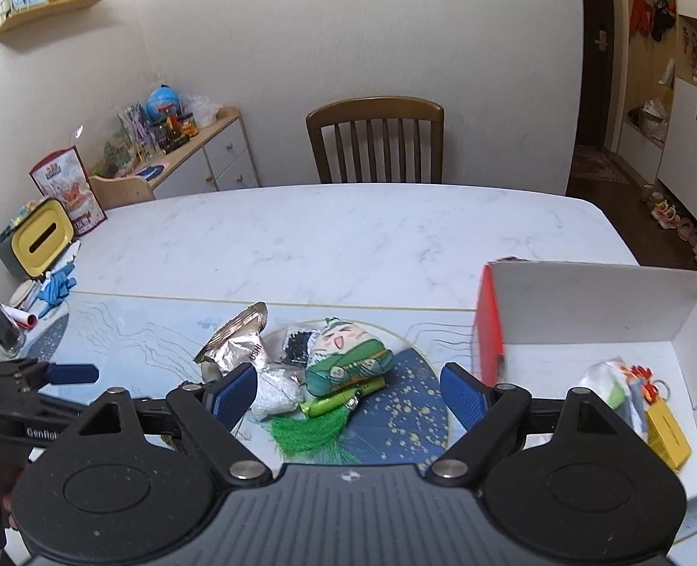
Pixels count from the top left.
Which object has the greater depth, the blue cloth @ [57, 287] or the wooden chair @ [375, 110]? wooden chair
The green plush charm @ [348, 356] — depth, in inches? 11.4
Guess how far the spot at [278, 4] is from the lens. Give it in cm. 86.4
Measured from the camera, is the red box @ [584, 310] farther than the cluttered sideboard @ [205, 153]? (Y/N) N
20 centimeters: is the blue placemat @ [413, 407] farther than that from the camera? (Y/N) Y
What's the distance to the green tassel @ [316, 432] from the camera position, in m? 0.285
